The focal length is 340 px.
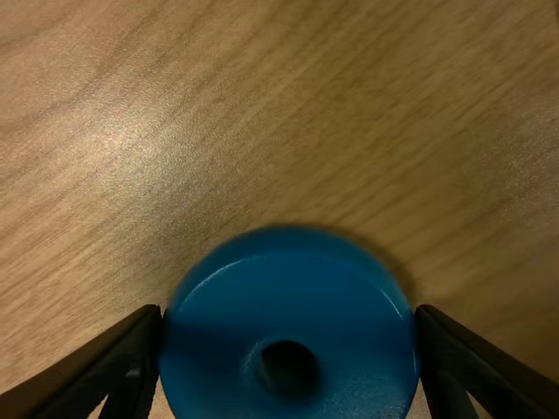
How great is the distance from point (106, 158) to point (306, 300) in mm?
66

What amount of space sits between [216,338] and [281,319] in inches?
0.63

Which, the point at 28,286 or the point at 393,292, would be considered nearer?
the point at 393,292

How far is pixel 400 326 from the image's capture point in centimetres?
7.8

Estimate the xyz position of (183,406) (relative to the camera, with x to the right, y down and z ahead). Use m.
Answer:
(-0.024, 0.048, 0.082)

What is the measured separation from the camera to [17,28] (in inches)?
3.52

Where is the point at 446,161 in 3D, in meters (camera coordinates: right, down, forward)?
(0.044, -0.012, 0.092)

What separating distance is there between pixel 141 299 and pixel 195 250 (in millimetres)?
22

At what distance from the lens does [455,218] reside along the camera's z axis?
0.309 ft

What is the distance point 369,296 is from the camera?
78 millimetres

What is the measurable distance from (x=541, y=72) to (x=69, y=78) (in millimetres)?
125

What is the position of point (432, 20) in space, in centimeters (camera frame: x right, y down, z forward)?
(3.9, -4.8, 8.7)

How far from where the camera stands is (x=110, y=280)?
99 millimetres

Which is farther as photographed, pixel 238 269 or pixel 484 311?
pixel 484 311

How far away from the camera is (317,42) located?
88 mm

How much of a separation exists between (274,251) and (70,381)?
44 mm

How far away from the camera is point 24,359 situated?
0.342ft

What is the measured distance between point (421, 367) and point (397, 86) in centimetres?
6.9

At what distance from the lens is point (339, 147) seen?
3.63 inches

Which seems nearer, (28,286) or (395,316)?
(395,316)

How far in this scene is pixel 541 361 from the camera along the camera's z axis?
0.100m
